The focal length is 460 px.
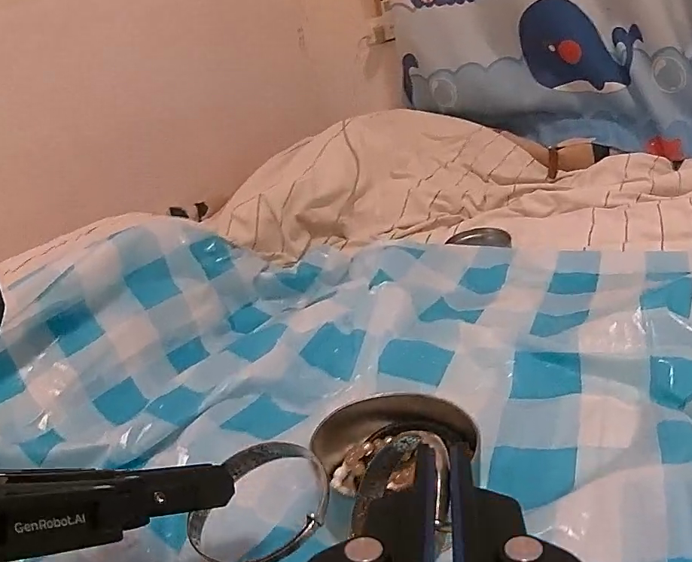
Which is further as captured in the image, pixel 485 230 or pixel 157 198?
pixel 157 198

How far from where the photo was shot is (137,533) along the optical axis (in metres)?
0.276

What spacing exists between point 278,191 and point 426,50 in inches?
20.07

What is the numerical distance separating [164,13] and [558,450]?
115.9 cm

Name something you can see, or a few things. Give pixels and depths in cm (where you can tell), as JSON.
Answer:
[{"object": "wide bangle", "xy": [268, 452]}, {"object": "tin", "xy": [396, 407], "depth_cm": 29.2}, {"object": "wire bangle", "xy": [441, 505]}, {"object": "whale-print curtain", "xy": [592, 46], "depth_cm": 78.9}, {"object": "white quilt", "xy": [667, 211], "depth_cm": 56.0}]

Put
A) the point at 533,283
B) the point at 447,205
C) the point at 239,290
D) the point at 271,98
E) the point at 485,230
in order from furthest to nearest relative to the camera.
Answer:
1. the point at 271,98
2. the point at 447,205
3. the point at 485,230
4. the point at 239,290
5. the point at 533,283

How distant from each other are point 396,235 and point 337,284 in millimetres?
252

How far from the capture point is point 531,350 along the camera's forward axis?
0.355 meters

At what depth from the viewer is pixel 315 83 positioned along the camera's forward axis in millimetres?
1296

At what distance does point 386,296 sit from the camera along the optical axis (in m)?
0.463

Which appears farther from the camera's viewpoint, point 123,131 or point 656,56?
point 123,131

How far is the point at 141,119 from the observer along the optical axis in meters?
0.916

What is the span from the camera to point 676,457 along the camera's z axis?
7.05 inches

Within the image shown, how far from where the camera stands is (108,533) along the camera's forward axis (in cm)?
11.8

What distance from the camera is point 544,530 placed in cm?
18.4

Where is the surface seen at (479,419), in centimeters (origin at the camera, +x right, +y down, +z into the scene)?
(9.4, 9.9, 31.0)

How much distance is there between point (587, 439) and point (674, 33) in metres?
0.894

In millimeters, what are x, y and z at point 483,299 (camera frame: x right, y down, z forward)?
(153, 20, 504)
